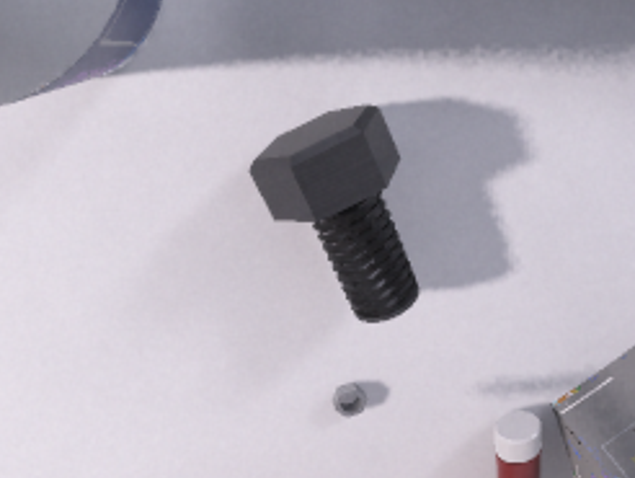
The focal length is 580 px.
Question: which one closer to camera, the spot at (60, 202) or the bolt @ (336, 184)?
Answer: The bolt @ (336, 184)

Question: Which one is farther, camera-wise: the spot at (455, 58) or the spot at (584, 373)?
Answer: The spot at (584, 373)

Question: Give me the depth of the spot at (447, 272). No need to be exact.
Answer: 178 millimeters

